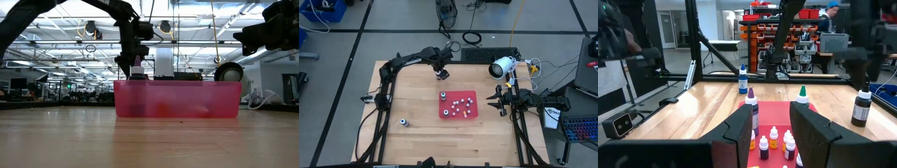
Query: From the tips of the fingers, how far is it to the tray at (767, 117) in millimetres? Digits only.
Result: 326
